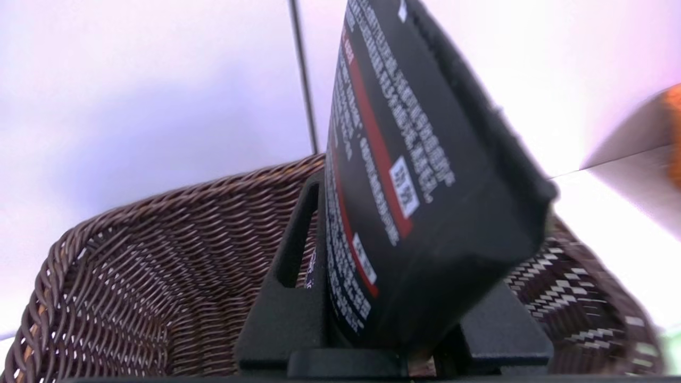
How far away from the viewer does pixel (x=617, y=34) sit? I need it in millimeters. about 261 mm
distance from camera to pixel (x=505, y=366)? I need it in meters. about 0.066 m
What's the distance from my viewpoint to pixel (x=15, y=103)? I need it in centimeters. about 17.5 cm
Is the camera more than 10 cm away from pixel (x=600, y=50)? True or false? true
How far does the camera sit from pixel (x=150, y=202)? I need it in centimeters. about 22.7 cm
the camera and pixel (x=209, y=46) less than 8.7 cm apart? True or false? false
